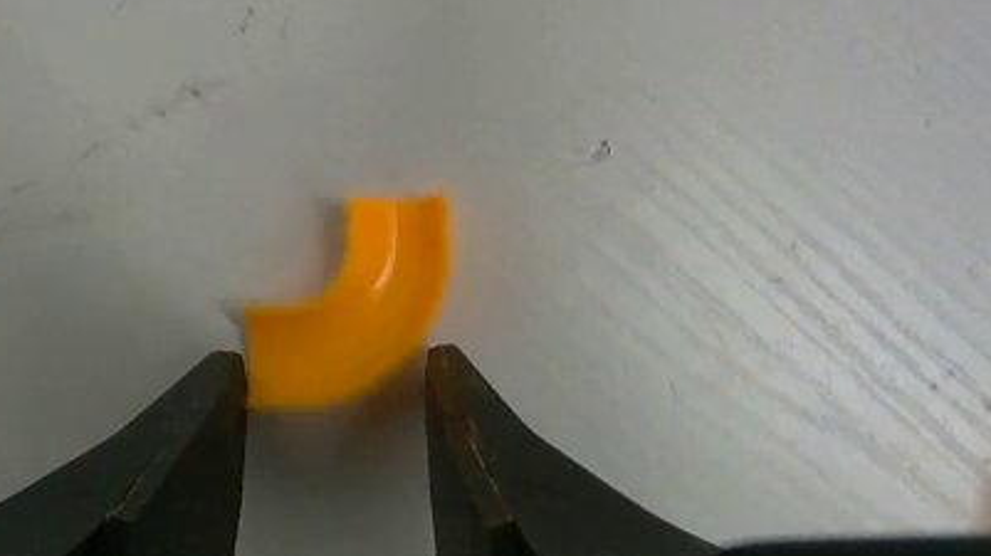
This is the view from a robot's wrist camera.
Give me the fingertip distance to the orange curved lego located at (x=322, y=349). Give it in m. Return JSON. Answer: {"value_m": 0.004}
